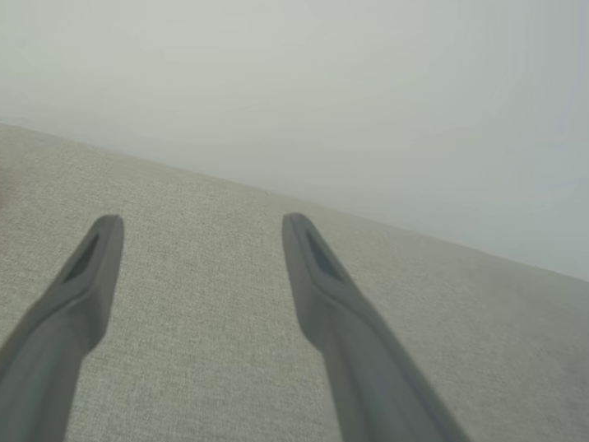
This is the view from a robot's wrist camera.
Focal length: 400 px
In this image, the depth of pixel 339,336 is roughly 76 millimetres.
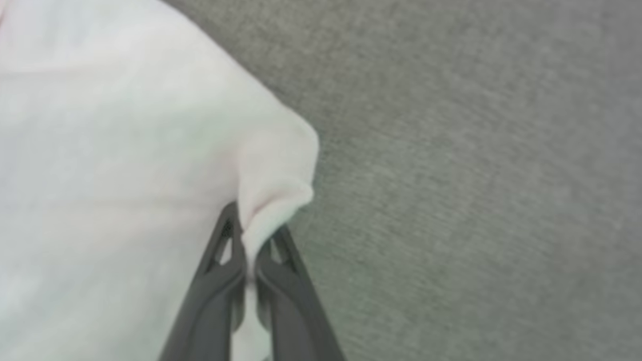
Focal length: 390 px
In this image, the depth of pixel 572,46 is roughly 125 millimetres.
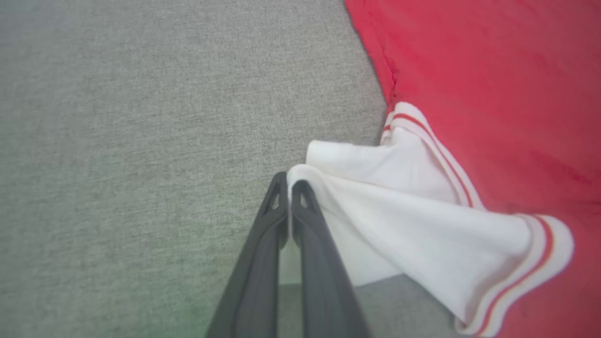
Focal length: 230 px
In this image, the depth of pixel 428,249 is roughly 103 millimetres.
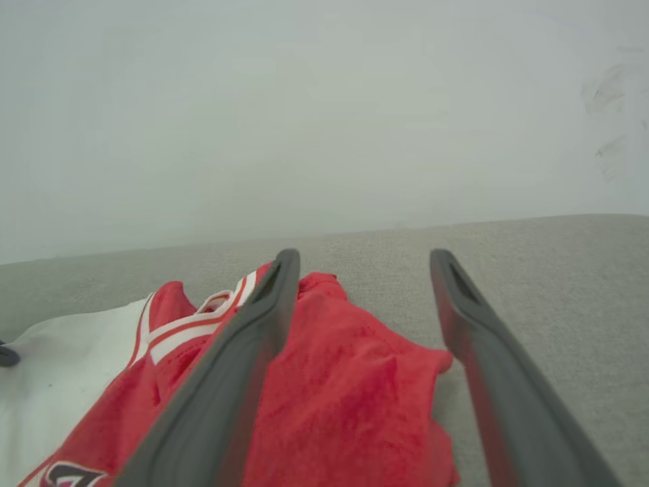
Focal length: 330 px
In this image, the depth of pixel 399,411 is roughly 157 millimetres.
